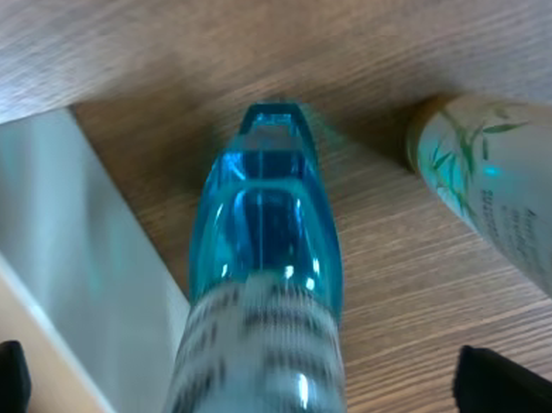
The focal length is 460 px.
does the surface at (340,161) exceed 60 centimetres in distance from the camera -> no
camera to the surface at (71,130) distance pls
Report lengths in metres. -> Maybe 0.220 metres.
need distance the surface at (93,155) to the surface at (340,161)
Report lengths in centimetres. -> Best guess: 12.7 centimetres.
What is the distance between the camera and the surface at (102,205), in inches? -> Roughly 8.6 inches from the viewpoint.
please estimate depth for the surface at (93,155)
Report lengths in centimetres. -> The camera is 23.1 centimetres from the surface at (93,155).
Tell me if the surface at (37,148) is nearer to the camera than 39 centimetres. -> yes
